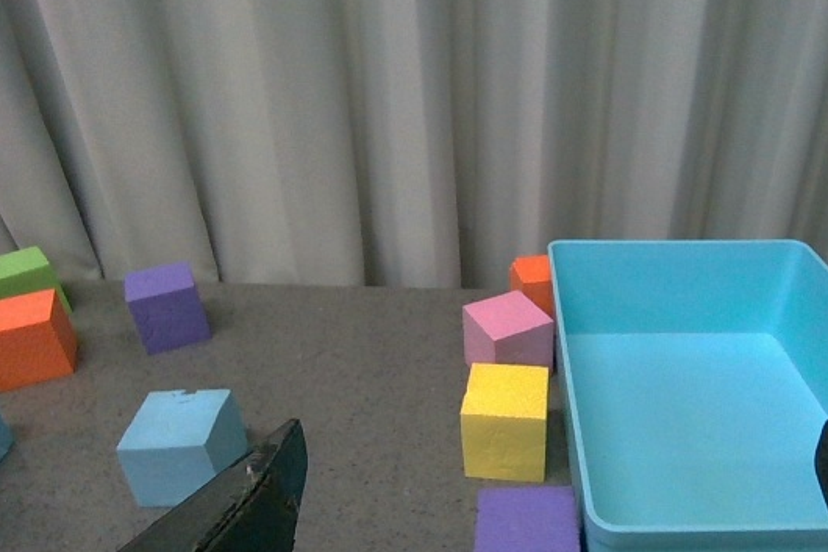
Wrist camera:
What movement along the gripper's own three axes takes its tips to the blue block at (186, 437)?
Answer:
Left 21.8 cm; down 22.0 cm; forward 23.6 cm.
Which side of the fingers is the yellow block at (505, 405) on, and how far over?
Answer:
Left 0.4 cm.
How far does the arm still need to advance before the fingertips are even with the yellow block at (505, 405)?
Answer:
Roughly 26.4 cm.
